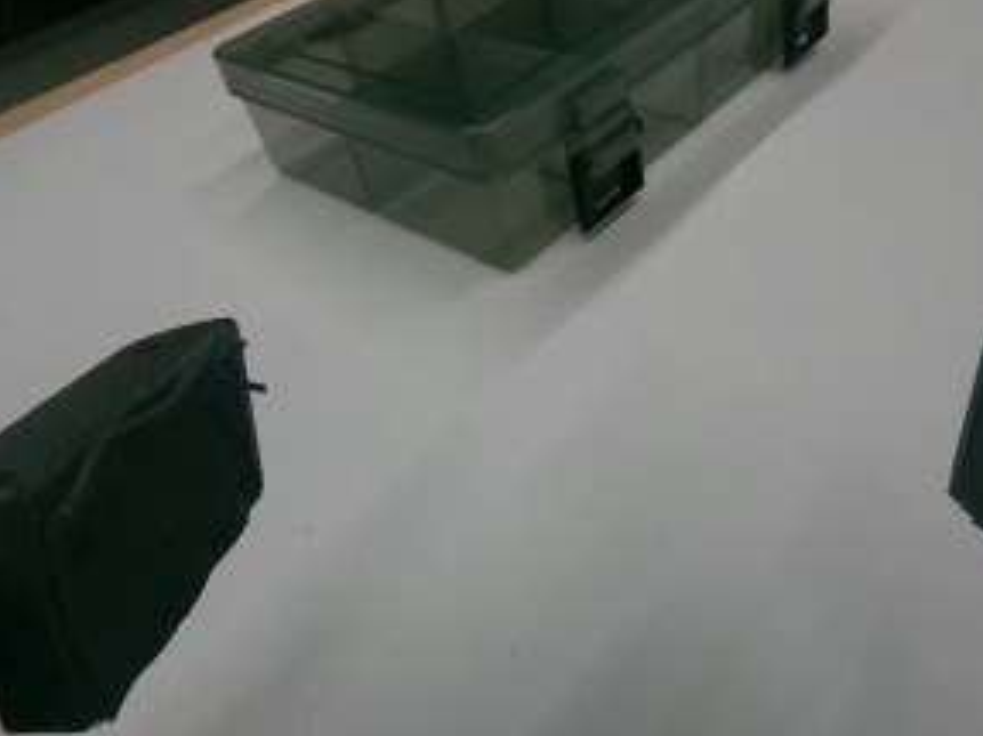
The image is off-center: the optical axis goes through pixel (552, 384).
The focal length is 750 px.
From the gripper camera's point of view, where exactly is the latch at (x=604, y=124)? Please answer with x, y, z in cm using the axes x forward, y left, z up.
[20.4, -1.5, 7.1]

